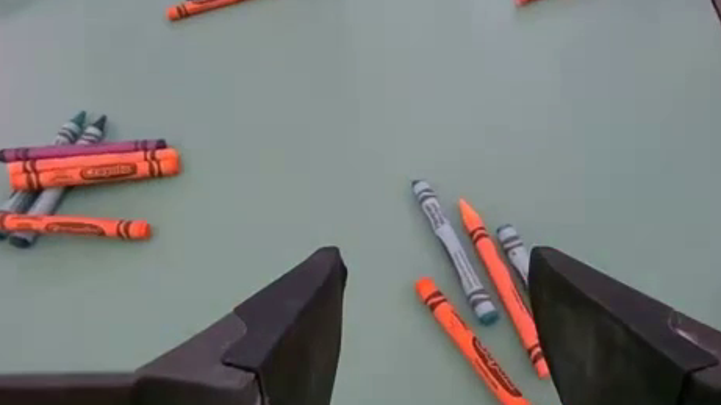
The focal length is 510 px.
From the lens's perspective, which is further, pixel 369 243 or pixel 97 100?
pixel 97 100

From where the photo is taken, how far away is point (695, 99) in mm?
287

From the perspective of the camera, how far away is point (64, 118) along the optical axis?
0.335m

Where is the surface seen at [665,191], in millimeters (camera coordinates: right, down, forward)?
(158, -6, 252)

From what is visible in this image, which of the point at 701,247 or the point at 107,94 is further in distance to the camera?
the point at 107,94

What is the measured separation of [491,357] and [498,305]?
25mm

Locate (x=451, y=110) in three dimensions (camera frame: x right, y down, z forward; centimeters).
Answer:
(5.5, -5.6, 30.3)

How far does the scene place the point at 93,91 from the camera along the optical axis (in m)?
0.348

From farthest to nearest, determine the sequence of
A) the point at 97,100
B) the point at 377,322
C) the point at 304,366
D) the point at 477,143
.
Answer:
the point at 97,100 → the point at 477,143 → the point at 377,322 → the point at 304,366

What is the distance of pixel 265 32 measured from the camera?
0.371m

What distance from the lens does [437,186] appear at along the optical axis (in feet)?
0.888

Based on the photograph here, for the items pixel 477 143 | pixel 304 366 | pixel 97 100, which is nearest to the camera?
pixel 304 366

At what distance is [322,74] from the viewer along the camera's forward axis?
33.5cm

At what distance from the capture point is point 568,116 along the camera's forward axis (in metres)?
0.290

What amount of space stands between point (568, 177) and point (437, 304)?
0.105m

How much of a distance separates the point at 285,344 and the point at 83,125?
31.6 centimetres

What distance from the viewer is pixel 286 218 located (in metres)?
0.269

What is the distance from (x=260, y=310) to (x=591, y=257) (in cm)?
20.3

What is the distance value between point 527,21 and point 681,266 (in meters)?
0.203

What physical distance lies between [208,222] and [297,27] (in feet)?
0.567

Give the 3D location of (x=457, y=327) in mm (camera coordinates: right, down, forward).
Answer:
(42, 54, 218)

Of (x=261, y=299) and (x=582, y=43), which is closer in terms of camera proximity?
(x=261, y=299)

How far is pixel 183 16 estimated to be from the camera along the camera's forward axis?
1.275 ft
